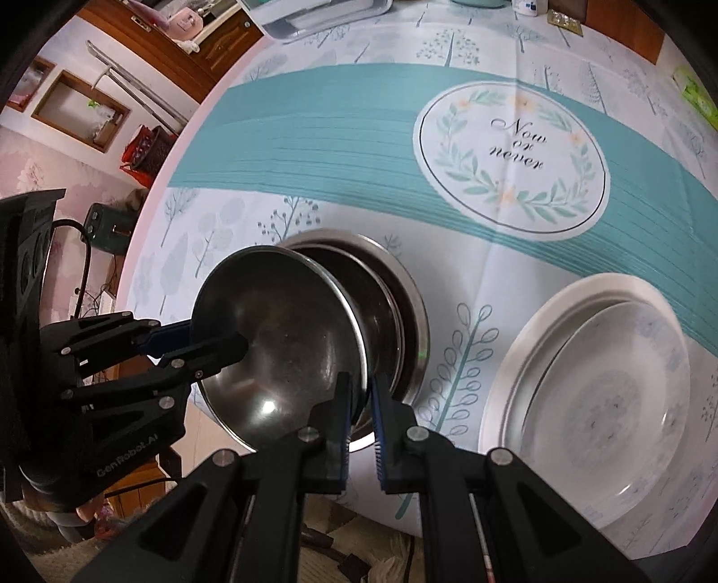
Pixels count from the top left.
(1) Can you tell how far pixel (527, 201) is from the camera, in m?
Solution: 0.187 m
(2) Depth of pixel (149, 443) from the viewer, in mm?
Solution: 73 mm
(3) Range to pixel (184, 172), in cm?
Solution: 33.9 cm
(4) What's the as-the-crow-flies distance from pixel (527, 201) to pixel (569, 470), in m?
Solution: 0.224 m
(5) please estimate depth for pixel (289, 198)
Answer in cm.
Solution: 25.7 cm
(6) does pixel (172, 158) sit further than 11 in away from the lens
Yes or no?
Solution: yes
